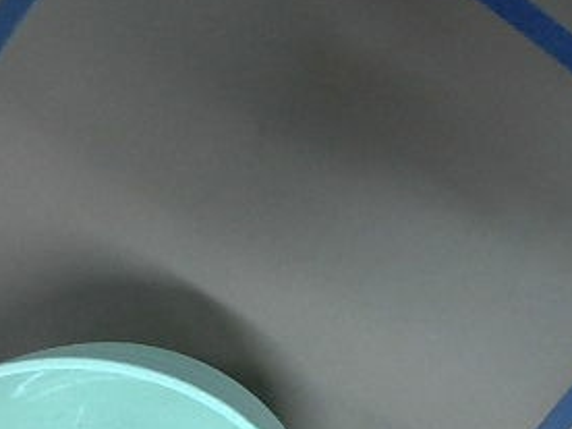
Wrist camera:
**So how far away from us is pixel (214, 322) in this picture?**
33.9 cm.

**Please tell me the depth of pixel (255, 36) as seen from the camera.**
31.8 cm.

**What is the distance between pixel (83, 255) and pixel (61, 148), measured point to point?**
3.8 cm.

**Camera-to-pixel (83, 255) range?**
34.0 cm.

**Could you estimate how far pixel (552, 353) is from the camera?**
32.7 cm.

